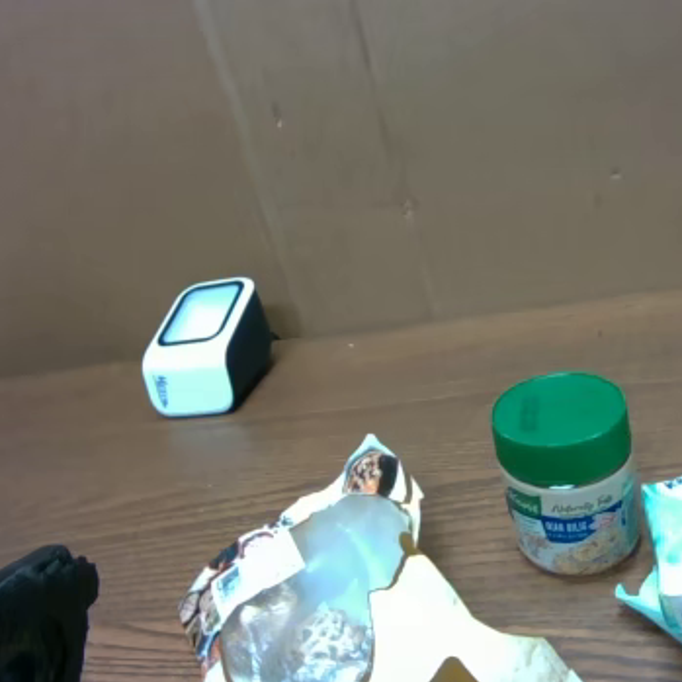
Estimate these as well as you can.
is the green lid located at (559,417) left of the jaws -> no
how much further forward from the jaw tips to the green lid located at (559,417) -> 0.189 m
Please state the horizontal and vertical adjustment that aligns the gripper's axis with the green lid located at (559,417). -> right by 0.066 m, down by 0.083 m
